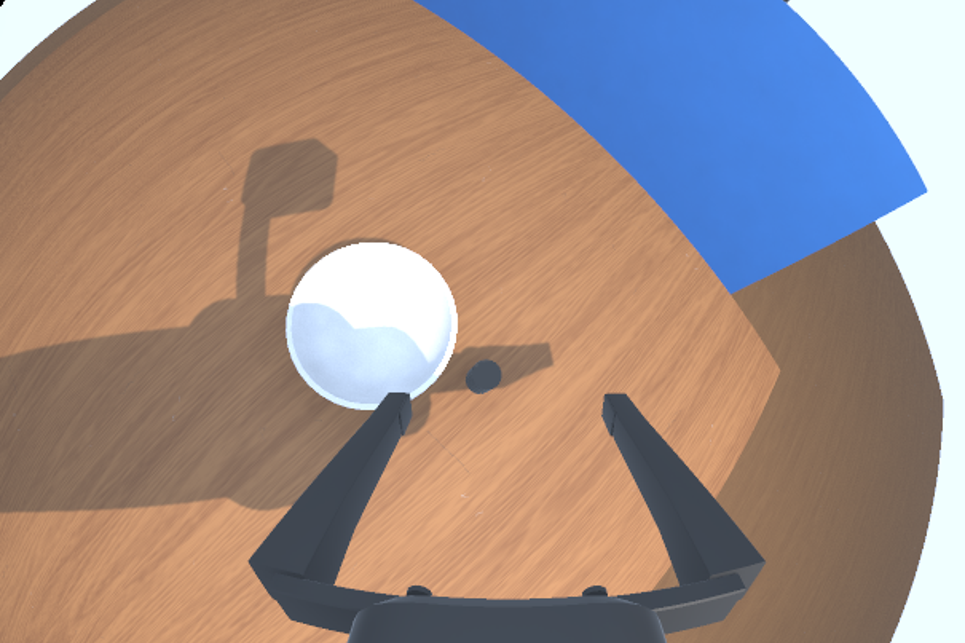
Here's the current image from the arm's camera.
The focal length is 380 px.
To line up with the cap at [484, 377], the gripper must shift left.
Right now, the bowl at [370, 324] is 9 centimetres from the gripper tips.
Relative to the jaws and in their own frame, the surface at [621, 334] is 8 centimetres to the right, 0 centimetres up and 9 centimetres forward.
